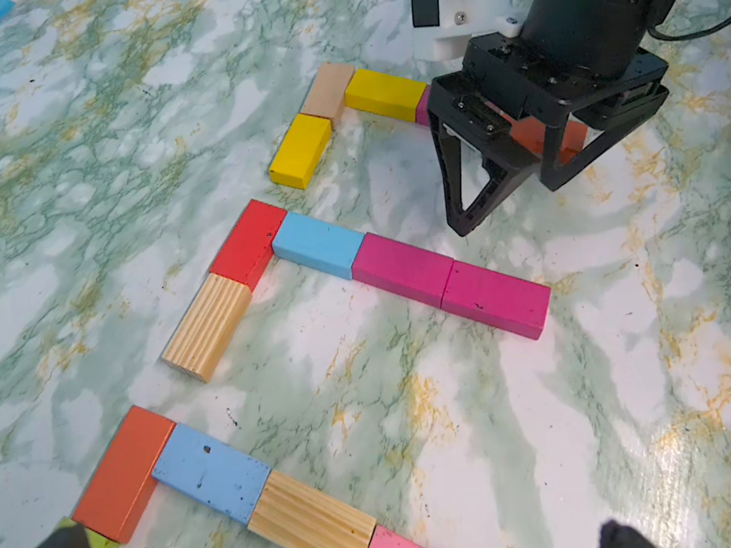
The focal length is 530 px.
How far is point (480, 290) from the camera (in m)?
0.324
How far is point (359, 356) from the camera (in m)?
0.324
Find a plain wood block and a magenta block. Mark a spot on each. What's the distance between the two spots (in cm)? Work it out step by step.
Plain wood block: at (304, 522), depth: about 26.6 cm
Magenta block: at (498, 299), depth: about 32.0 cm
Offset across the image: about 15.2 cm
Depth offset = 32.0 - 26.6 = 5.4 cm
Straight-line distance = sqrt(offset across the image^2 + depth offset^2) = sqrt(15.2^2 + 5.4^2) = 16.1 cm
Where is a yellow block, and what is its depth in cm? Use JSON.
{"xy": [304, 145], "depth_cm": 40.1}
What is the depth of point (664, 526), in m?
0.263
